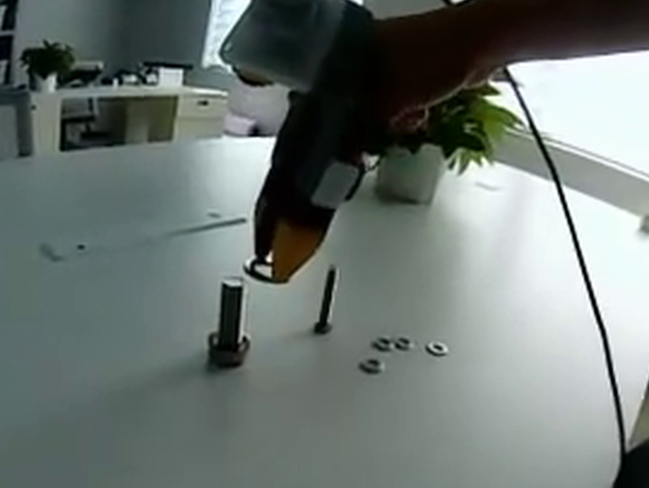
### What's the range from the camera to the point at <13, 268>? Answer in centimetres. Return JSON.
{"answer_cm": 49.1}

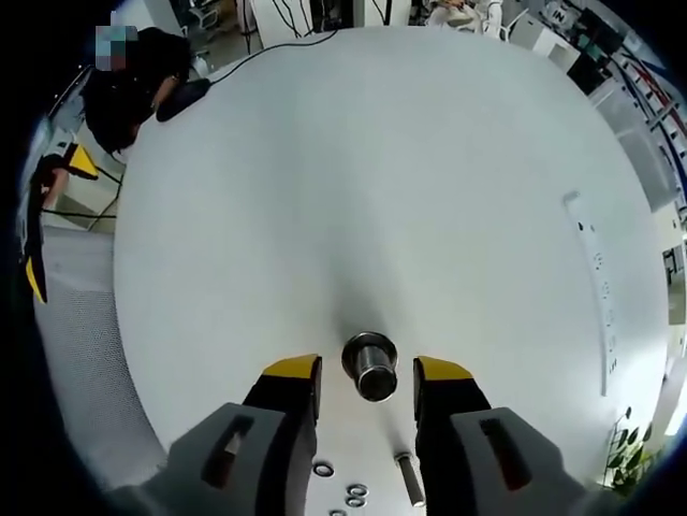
### What's the range from the camera to the point at <186, 260>? Answer in centimetres. Return JSON.
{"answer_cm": 17.2}

